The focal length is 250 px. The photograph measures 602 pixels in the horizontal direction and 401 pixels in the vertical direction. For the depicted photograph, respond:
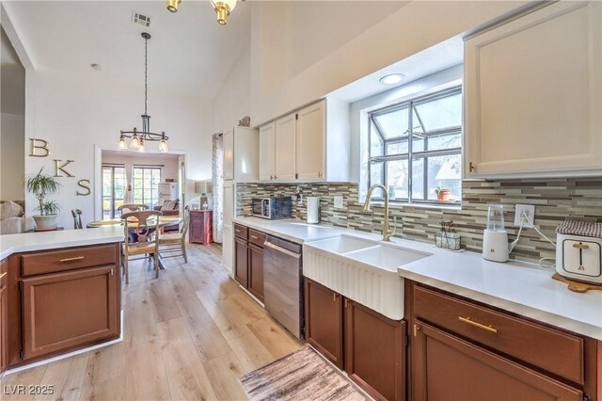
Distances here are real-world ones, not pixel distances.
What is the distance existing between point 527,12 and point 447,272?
1.28 m

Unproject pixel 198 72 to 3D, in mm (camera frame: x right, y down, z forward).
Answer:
(-2181, -2698, 5297)

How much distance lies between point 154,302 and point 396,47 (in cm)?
341

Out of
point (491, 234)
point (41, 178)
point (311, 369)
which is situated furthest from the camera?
point (41, 178)

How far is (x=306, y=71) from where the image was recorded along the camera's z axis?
249cm

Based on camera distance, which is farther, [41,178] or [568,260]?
[41,178]

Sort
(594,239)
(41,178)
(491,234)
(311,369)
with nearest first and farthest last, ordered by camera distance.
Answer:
(594,239) → (491,234) → (311,369) → (41,178)

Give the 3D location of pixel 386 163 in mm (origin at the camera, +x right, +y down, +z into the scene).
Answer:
(817, -356, 2400)

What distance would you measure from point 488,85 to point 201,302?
10.4 ft

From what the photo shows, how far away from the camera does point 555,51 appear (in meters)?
1.09

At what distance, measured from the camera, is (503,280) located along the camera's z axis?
1120mm

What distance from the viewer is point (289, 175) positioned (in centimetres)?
283

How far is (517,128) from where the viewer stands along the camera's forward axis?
1.21 metres

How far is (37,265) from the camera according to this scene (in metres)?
1.78

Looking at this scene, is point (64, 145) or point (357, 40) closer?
point (357, 40)

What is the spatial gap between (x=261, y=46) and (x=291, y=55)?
48 cm

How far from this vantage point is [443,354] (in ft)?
3.83

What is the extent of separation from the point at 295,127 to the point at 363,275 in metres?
1.79

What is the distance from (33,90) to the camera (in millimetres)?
4570

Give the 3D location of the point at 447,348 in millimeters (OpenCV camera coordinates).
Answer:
(674, 682, 1152)

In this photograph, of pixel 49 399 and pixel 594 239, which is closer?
pixel 594 239

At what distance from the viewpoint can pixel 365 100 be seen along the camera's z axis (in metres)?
2.36

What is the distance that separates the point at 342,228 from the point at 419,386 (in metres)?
1.48
